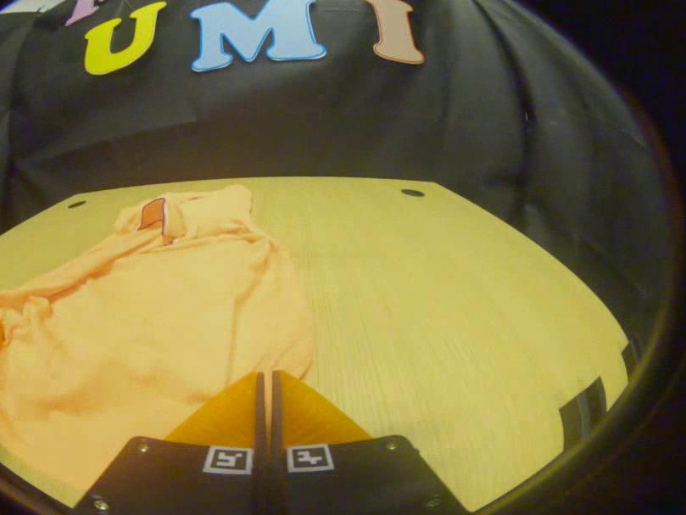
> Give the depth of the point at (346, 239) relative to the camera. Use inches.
14.4 in.
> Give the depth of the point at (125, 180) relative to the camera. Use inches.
22.1 in.
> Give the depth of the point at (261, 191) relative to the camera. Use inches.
21.2 in.
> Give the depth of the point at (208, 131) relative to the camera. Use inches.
21.9 in.
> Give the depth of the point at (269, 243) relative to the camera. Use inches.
11.7 in.
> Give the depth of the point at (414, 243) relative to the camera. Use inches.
14.8 in.
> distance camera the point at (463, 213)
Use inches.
20.8 in.
